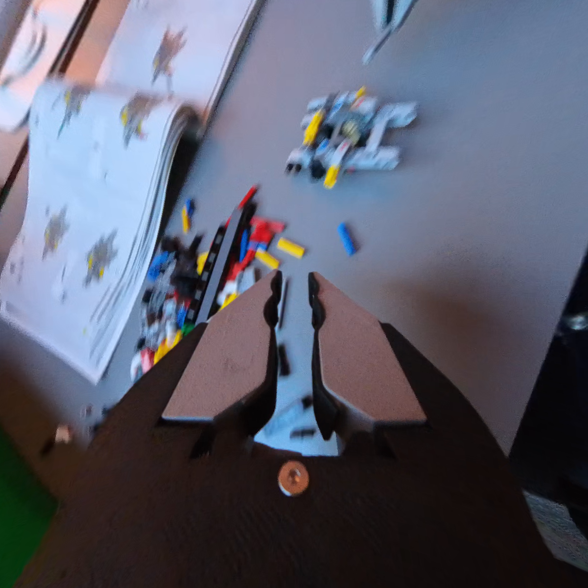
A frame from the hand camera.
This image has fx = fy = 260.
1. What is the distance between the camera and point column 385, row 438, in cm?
It's 6.0cm away.
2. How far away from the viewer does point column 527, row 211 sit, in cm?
Estimated at 16.0cm.
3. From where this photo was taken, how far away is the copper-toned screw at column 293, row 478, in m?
Somewhere near 0.052m.
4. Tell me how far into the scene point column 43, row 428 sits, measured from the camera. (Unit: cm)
25.3cm or so.
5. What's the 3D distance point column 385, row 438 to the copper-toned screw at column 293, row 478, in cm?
2.3cm
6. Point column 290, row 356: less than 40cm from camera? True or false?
true
